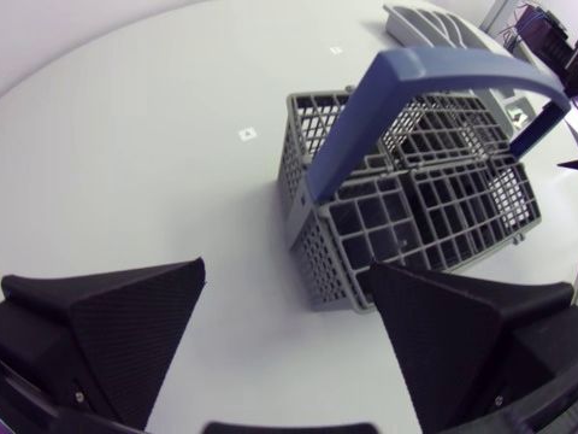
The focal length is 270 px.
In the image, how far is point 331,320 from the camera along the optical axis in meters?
0.24

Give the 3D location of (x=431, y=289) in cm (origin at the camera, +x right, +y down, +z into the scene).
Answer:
(3.8, 2.0, 6.4)

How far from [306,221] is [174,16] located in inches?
19.28

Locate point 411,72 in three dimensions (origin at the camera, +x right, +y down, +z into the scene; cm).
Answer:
(4.0, -4.6, 7.3)

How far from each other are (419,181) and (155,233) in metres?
0.24

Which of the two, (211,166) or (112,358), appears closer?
(112,358)

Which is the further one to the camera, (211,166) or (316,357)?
(211,166)

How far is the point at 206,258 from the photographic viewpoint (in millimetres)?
248

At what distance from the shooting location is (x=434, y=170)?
0.18 metres

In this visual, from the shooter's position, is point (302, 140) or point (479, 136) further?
point (479, 136)

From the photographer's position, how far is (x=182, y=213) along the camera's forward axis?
0.26 metres

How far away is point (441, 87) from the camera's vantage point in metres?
0.08

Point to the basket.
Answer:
(422,206)

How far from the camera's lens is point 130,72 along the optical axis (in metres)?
0.32

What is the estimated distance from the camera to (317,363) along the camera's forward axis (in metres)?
0.23

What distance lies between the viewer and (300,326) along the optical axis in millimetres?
239

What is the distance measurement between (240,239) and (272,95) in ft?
0.64
